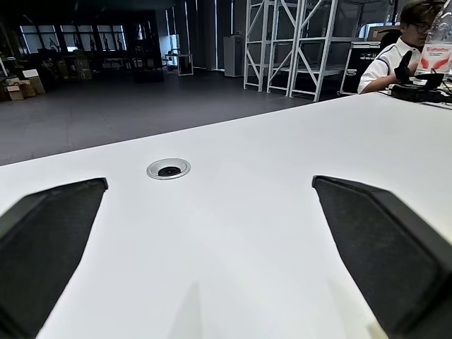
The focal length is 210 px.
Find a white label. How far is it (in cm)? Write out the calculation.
Pixel: (436, 56)
Opposite edges: (434, 44), (434, 70)
Size in the image = 70 − 44 = 26 px
True size ≈ 8.9 cm
Distance = focal length × true size / size in the image = 210 × 8.9 / 26 = 71.9 cm
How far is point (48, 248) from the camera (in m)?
0.064
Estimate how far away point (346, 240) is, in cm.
7.5
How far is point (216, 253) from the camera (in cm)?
18.2
